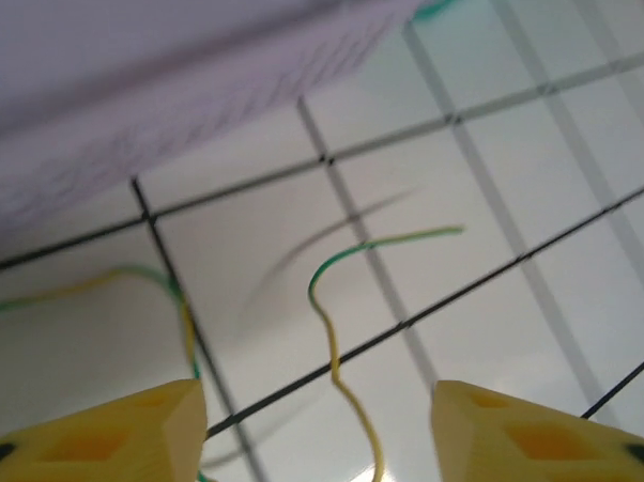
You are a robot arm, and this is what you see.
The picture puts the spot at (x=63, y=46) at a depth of 20.0 centimeters.
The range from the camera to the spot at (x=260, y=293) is 20.5 centimeters.
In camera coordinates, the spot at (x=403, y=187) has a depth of 25.2 centimeters.
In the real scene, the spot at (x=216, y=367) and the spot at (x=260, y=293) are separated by 4.0 centimeters, point to point.
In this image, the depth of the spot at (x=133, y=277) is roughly 18.7 centimeters.
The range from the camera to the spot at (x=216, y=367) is 18.9 centimeters.
